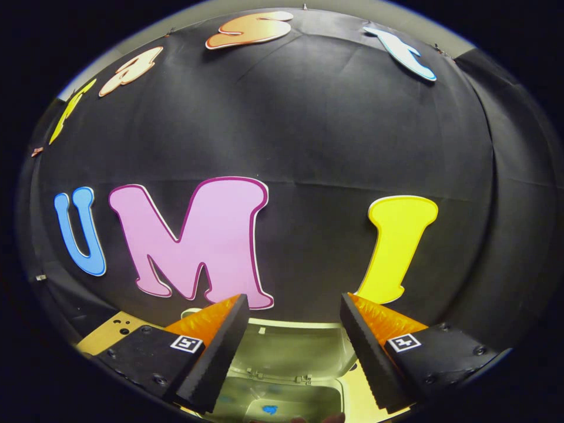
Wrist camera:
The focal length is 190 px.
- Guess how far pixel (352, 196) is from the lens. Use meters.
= 0.274
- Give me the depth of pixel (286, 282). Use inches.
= 12.5
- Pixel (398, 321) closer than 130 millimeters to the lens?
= yes
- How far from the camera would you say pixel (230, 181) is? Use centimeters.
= 27.1
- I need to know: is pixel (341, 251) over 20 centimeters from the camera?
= yes
